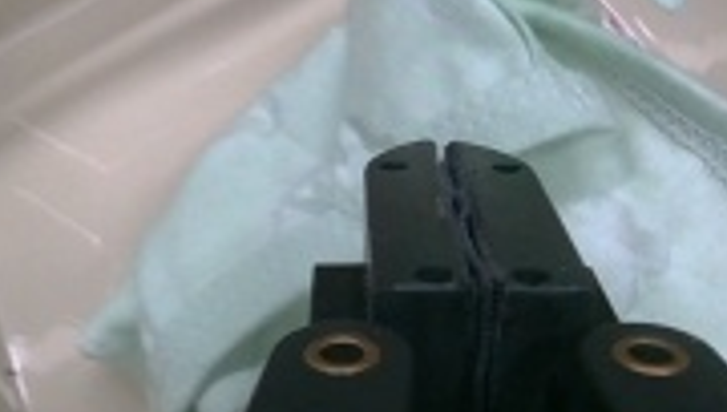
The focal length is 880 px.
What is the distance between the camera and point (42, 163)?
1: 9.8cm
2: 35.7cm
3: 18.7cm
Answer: 3
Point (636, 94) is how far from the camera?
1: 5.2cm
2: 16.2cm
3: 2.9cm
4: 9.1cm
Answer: 2
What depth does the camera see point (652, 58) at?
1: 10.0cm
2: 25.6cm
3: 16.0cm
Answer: 3
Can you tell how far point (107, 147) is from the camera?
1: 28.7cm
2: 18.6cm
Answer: 2
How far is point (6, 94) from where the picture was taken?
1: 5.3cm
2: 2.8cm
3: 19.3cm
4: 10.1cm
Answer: 3
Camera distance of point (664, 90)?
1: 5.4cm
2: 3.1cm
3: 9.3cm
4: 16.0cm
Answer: 4
